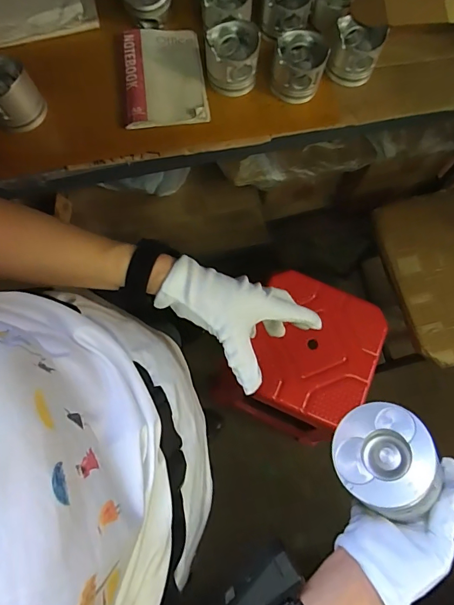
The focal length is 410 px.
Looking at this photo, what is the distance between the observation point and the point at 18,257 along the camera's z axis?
0.343 metres

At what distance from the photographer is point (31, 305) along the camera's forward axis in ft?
1.101

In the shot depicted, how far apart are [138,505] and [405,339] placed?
1.189 meters

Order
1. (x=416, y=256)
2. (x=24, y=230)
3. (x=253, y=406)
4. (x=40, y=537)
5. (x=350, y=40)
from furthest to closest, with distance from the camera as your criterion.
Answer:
(x=253, y=406) → (x=416, y=256) → (x=350, y=40) → (x=24, y=230) → (x=40, y=537)

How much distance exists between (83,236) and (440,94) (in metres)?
0.715

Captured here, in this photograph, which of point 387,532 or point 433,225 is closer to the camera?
point 387,532

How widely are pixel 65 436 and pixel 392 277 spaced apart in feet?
2.571

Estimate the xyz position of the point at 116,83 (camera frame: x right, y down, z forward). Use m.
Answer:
(-0.219, -0.437, 0.782)

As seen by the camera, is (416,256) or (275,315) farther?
(416,256)

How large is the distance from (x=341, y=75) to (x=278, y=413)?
0.781 metres

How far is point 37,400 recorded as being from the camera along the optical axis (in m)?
0.214

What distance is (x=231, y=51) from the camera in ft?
2.222

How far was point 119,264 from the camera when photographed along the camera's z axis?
0.370 metres

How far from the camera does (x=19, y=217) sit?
0.339 metres

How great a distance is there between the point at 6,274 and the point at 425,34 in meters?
0.874

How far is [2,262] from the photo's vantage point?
34.2 centimetres

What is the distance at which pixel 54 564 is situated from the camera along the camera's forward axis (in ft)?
0.619

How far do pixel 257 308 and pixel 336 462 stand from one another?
159 mm

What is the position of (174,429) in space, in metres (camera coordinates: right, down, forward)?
(-0.044, 0.108, 0.362)

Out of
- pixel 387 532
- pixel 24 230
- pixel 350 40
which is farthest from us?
pixel 350 40

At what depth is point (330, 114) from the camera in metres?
0.701

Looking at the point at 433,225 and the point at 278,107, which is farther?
the point at 433,225

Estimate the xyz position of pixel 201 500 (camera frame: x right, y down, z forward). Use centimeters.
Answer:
(-2.3, 18.1, 39.5)
